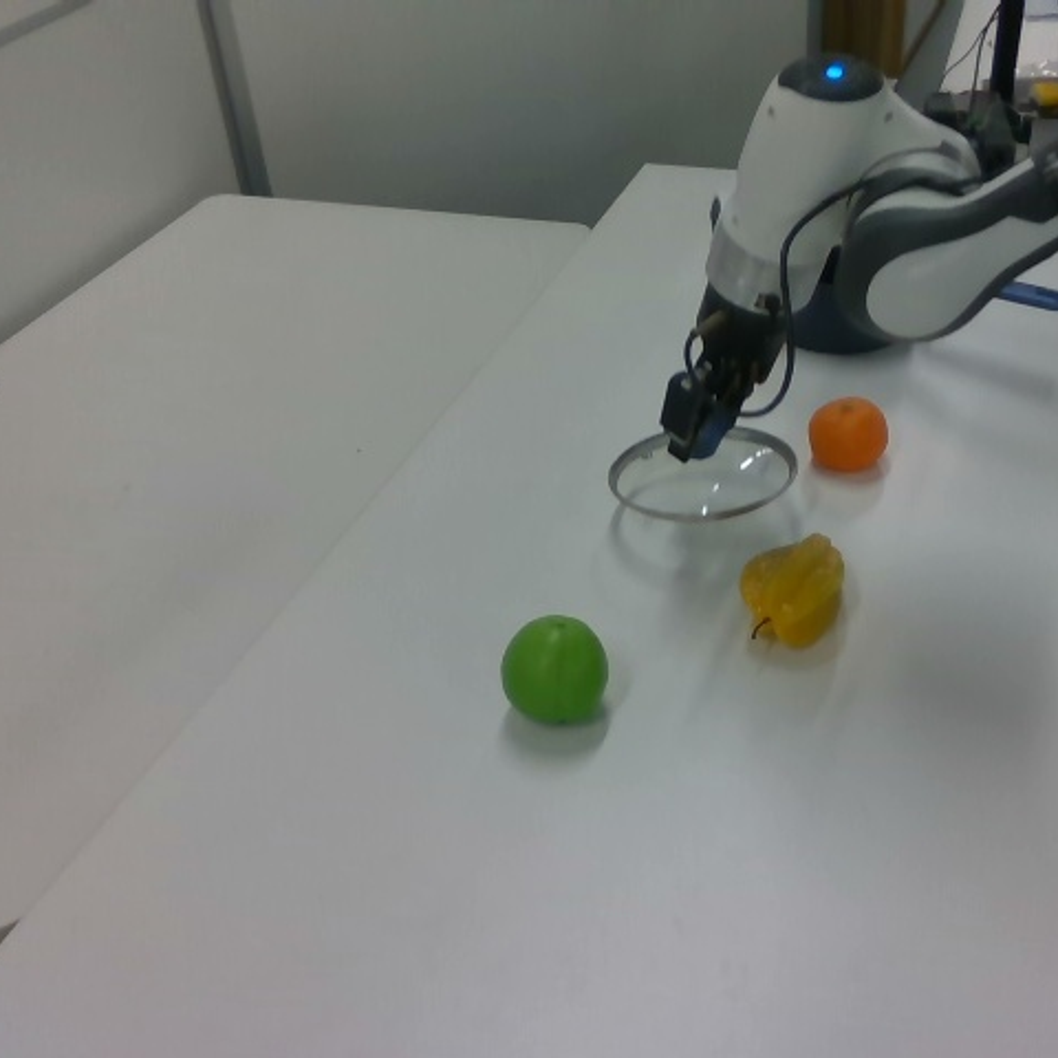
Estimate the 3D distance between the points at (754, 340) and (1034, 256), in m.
0.240
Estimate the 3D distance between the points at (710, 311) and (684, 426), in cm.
9.7
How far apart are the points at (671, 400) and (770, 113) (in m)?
0.249
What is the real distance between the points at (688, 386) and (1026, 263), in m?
0.285
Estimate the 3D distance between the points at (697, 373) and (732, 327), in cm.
5.1
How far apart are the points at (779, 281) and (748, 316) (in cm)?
4.4
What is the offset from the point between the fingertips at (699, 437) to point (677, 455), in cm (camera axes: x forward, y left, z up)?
-3.5, 2.2, -1.7
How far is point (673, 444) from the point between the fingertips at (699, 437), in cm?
4.7
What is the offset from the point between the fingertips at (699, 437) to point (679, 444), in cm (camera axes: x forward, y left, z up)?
-4.3, 2.1, -0.9
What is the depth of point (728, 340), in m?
1.057
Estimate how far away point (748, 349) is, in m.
1.059
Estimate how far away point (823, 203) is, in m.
0.953
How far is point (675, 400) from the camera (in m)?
1.088
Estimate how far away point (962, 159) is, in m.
0.942
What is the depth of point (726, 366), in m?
1.088
